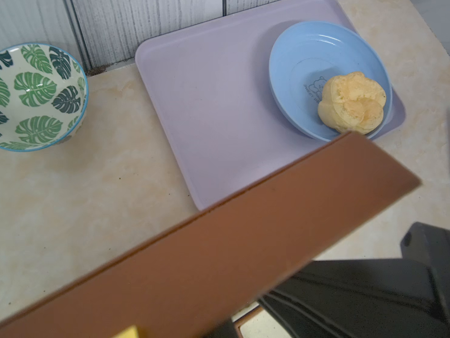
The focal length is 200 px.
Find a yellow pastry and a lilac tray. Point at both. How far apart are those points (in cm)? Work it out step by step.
Yellow pastry: at (353, 101), depth: about 29.0 cm
Lilac tray: at (202, 66), depth: about 31.7 cm
Gap in the image plane: about 22.3 cm
Depth gap = 31.7 - 29.0 = 2.7 cm
Total distance = sqrt(gap in the image plane^2 + depth gap^2) = sqrt(22.3^2 + 2.7^2) = 22.5 cm
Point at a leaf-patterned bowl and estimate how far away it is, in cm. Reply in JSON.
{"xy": [27, 98], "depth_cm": 26.0}
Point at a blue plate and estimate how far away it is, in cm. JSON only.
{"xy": [317, 51], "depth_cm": 34.4}
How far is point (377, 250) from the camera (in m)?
0.284
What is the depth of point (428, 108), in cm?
35.7
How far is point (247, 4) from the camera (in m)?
0.336
